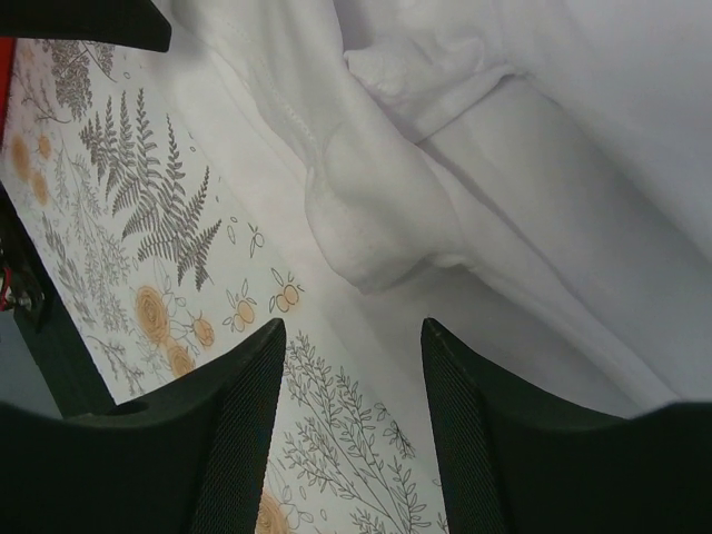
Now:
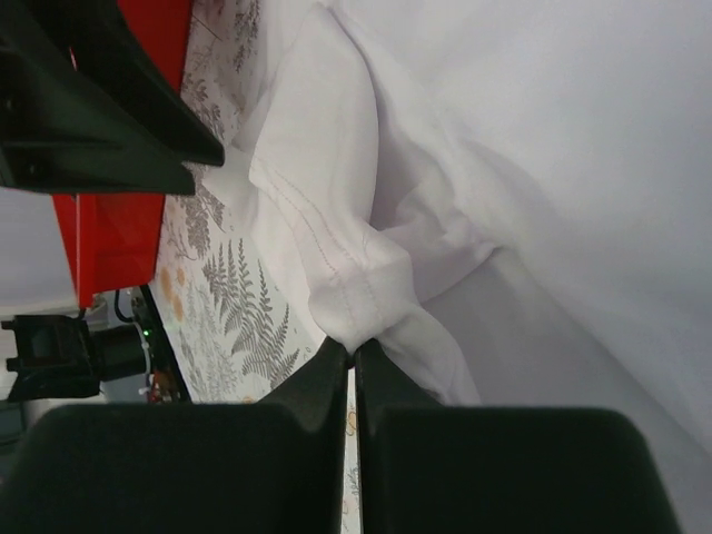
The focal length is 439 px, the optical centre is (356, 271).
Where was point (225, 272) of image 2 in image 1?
[115, 134]
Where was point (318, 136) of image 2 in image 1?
out of view
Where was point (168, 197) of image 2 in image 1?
[22, 40]
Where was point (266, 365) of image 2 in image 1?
[173, 245]
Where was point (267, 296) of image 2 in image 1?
[178, 160]
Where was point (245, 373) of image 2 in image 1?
[142, 258]
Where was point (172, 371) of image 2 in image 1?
[33, 268]
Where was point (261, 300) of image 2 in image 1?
[170, 166]
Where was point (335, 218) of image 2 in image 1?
[316, 14]
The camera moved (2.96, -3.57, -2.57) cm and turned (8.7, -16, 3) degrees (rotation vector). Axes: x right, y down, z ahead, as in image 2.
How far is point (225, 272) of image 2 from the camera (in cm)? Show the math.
Same point in image 1: (115, 134)
Lens distortion: small
Without the rotation = (115, 134) rotated by (-8.7, 16, -3) degrees = (257, 223)
Parallax in y = 223 - 272 = -49 px
Pixels from centre = 223 - 271 = -48 px
Depth = (focal length * move down - pixels from centre * move ahead) / parallax = (439 * (-3.57) - (-48) * (-2.57)) / (-49) = (-1567.23 - 123.36) / (-49) = -1690.59 / (-49) = 34.5 cm
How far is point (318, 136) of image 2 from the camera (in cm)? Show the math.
Same point in image 1: out of view, so can't triangulate
Depth: about 18.5 cm
